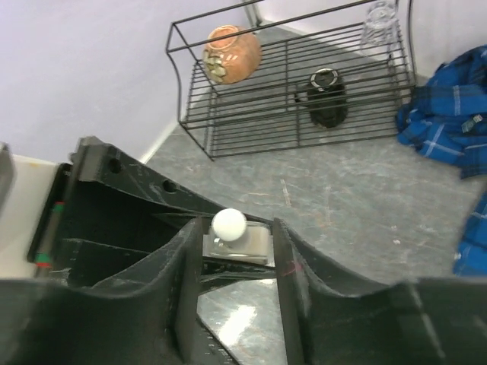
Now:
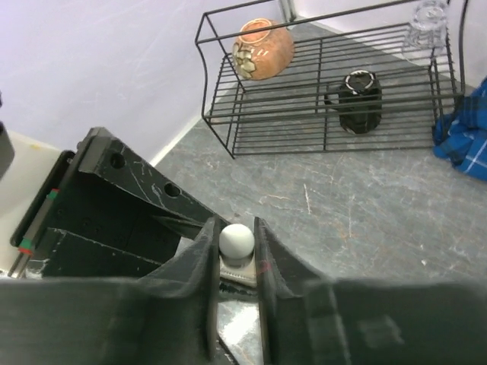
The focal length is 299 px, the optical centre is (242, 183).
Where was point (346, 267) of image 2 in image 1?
[327, 253]
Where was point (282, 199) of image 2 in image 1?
[262, 196]
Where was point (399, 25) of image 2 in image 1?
[355, 25]
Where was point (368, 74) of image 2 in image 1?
[331, 71]
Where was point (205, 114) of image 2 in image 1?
[182, 120]
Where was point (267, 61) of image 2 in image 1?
[237, 66]
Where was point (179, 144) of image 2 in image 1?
[158, 152]
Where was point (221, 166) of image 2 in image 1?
[201, 169]
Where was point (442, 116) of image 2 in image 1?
[402, 106]
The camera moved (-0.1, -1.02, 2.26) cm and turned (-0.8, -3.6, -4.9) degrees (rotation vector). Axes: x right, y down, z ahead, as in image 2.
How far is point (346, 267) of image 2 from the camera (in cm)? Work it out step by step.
In image 1: (327, 253)
Lens distortion: small
Corrected for the turn = (327, 253) rotated by (0.8, 3.6, 4.9) degrees = (341, 258)
Parallax in y = 258 - 267 = -9 px, too small to triangulate
Estimated depth ≈ 53.7 cm
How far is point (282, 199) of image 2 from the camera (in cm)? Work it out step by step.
In image 1: (262, 196)
Lens distortion: small
Corrected for the turn = (262, 196) rotated by (0.8, 3.6, 4.9) degrees = (280, 194)
Parallax in y = 194 - 199 = -5 px, too small to triangulate
Estimated depth ≈ 63.3 cm
